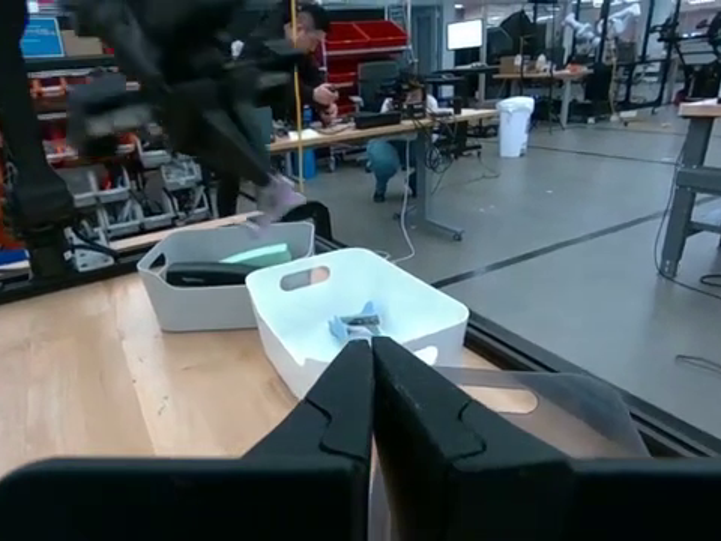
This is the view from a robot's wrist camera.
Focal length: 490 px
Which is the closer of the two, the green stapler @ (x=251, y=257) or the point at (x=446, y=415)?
The point at (x=446, y=415)
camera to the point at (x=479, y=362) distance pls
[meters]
About 0.455 meters
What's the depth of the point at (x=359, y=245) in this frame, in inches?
About 122.2 inches
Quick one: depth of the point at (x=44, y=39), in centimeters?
About 180.6 centimeters
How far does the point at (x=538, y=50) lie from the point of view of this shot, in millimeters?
About 5457 millimeters
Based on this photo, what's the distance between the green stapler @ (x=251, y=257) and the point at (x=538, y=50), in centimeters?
About 577.7 centimeters
